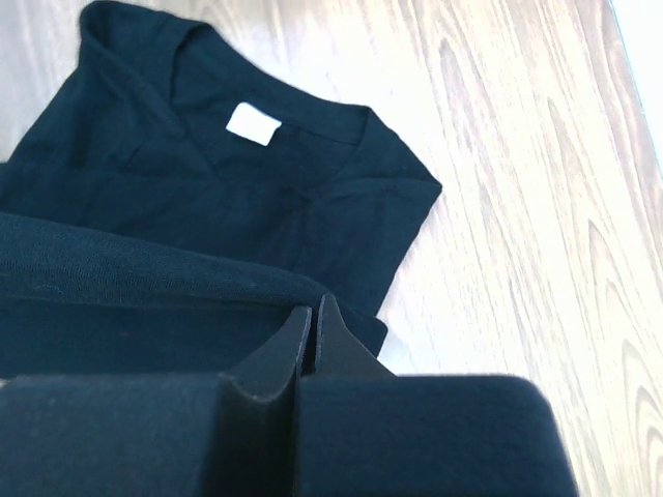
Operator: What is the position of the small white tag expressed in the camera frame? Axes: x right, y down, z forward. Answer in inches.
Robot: [-2.3, -3.7, 11.6]
